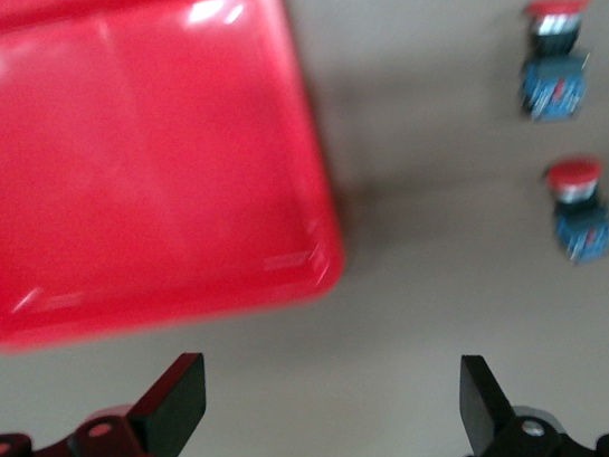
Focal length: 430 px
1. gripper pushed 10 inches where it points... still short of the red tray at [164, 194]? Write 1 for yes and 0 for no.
0
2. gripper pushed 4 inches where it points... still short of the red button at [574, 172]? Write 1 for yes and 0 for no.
1
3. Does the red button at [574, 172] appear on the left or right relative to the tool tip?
right
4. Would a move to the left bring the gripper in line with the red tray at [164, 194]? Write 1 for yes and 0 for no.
1
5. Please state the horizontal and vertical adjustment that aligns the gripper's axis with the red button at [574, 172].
6.9 inches to the right; 2.7 inches up
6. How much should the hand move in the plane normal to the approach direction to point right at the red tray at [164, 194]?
5.9 inches to the left; 2.0 inches up
